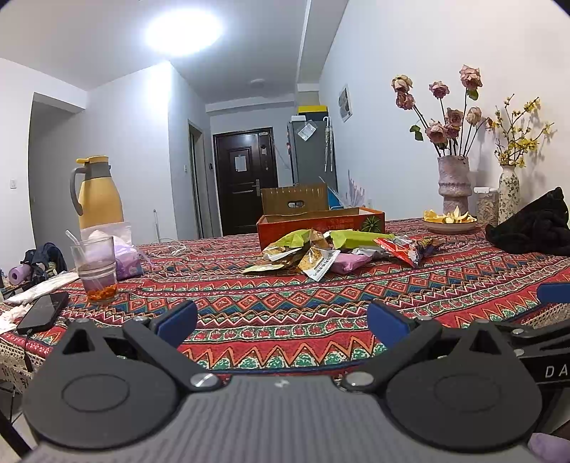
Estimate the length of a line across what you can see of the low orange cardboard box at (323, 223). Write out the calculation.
Actual size: about 32.4 cm
Edge pixels: (258, 233), (384, 215)
Size in pixels = sqrt((384 - 258)^2 + (233 - 215)^2) = 127 px
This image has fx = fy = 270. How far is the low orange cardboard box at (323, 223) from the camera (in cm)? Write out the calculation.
Distance = focal length * actual size / size in pixels = 270 * 32.4 / 127 = 68.9 cm
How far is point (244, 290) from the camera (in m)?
0.40
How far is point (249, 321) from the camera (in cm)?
29.3
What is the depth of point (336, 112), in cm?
282.1
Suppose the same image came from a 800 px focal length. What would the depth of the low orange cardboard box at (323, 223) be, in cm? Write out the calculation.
Distance = focal length * actual size / size in pixels = 800 * 32.4 / 127 = 204.1 cm
